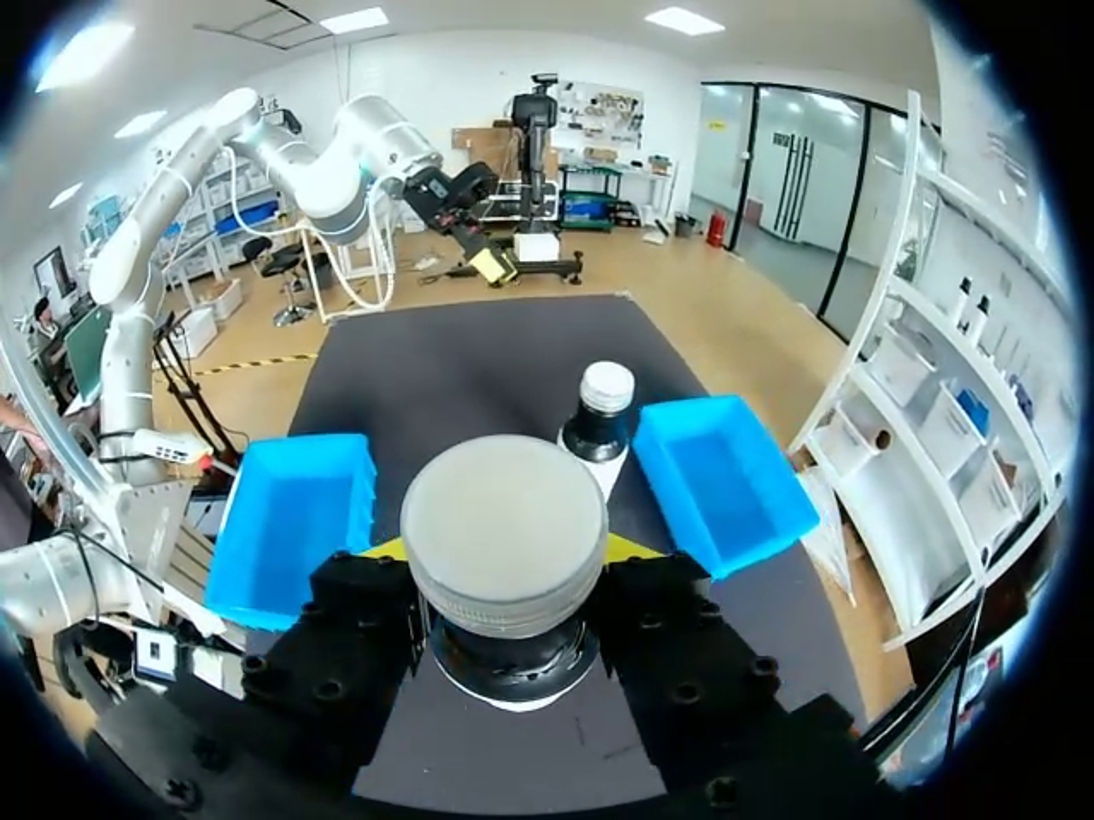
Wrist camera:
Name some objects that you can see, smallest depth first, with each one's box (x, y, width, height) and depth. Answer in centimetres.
1. blue plastic bin: [205, 434, 171, 196]; 37.1 cm
2. blue plastic bin: [634, 396, 185, 183]; 40.6 cm
3. black tripod: [444, 73, 139, 212]; 184.1 cm
4. black office chair: [241, 237, 74, 91]; 193.1 cm
5. white storage bin: [205, 278, 38, 43]; 218.1 cm
6. white box: [515, 232, 46, 31]; 246.0 cm
7. cardboard box: [453, 126, 106, 55]; 317.2 cm
8. red fire extinguisher: [706, 212, 22, 36]; 353.7 cm

